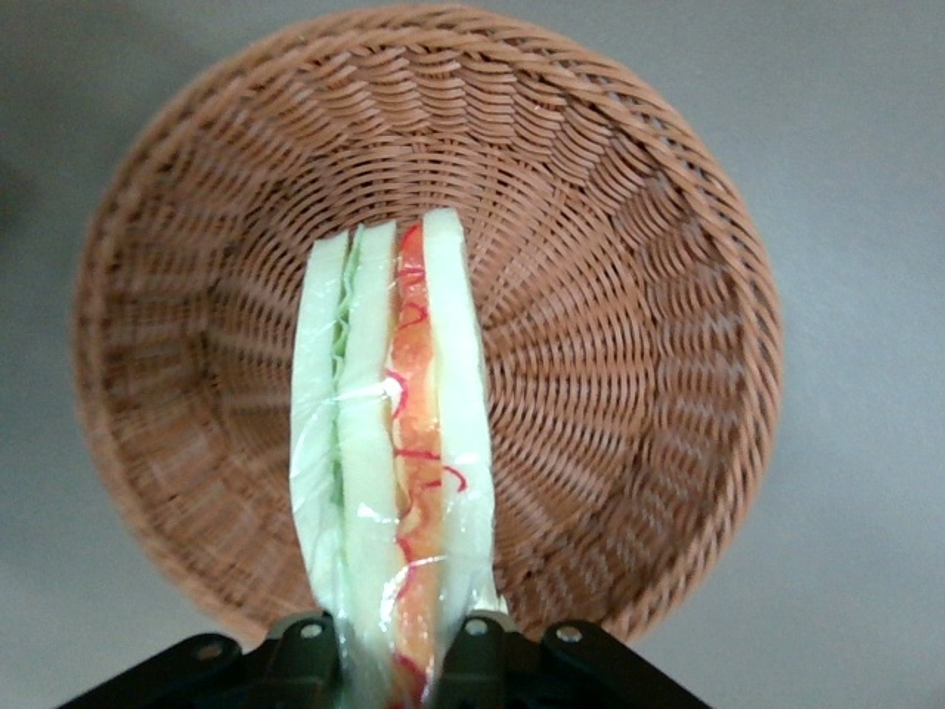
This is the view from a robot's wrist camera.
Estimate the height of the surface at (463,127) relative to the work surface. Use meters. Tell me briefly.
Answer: Its height is 0.020 metres.
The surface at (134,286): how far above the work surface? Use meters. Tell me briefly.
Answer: Its height is 0.044 metres.
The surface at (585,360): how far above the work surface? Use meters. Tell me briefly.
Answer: Its height is 0.019 metres.
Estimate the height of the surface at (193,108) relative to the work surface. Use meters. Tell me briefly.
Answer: Its height is 0.056 metres.
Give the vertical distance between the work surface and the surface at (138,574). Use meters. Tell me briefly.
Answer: Its height is 0.000 metres.
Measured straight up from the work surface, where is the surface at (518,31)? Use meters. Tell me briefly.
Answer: Its height is 0.057 metres.
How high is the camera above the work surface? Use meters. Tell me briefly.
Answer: It's 0.279 metres up.
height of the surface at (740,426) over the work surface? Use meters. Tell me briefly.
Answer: It's 0.059 metres up.
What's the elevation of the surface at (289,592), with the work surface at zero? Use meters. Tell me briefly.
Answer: Its height is 0.038 metres.
